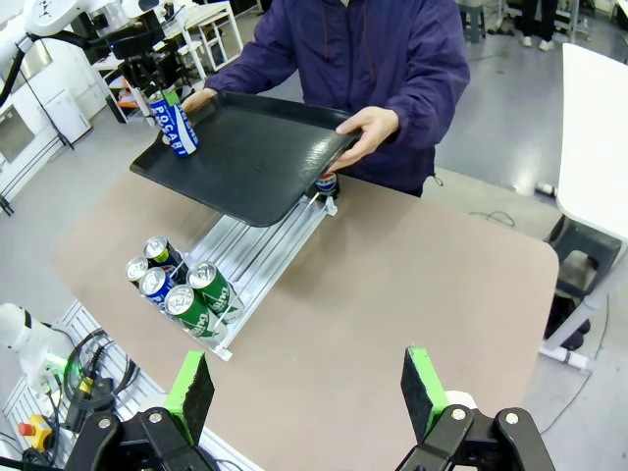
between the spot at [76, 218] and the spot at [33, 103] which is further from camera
The spot at [33, 103].
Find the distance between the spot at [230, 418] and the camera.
About 20.9 inches.
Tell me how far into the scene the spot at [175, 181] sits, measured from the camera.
About 24.4 inches.
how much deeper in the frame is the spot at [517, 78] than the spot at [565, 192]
About 71.1 inches.
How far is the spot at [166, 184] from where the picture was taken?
About 24.5 inches.
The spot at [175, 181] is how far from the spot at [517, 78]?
About 118.9 inches.
